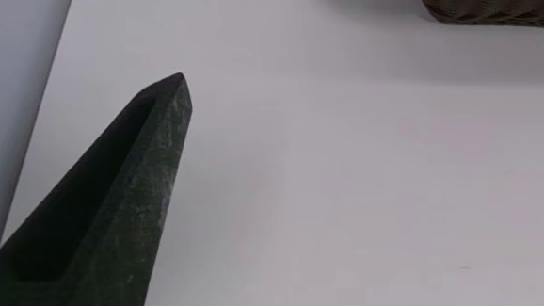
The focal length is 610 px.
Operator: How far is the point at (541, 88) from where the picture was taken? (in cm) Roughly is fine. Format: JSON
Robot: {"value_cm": 39}
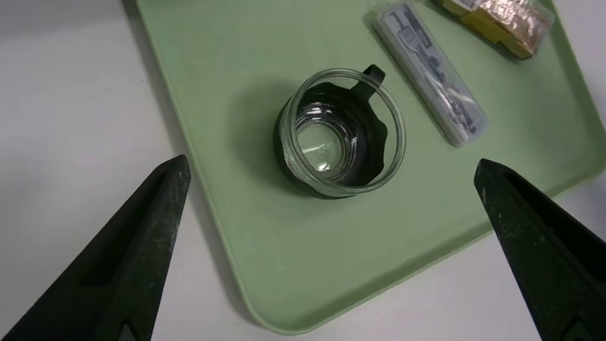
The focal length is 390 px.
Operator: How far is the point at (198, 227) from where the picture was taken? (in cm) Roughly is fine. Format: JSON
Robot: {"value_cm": 23}
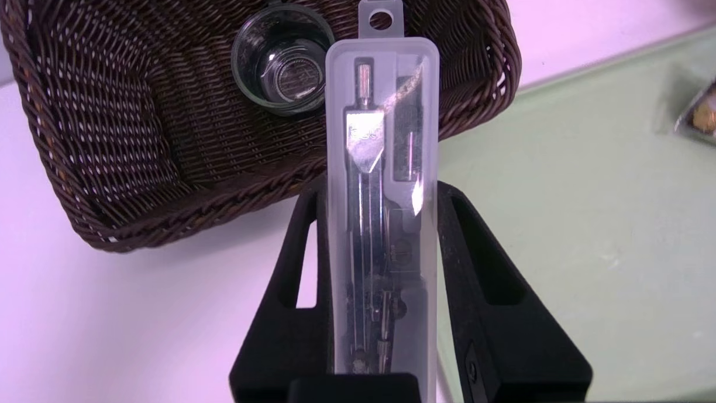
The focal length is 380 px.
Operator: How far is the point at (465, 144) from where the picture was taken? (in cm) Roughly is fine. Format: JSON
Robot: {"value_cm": 31}
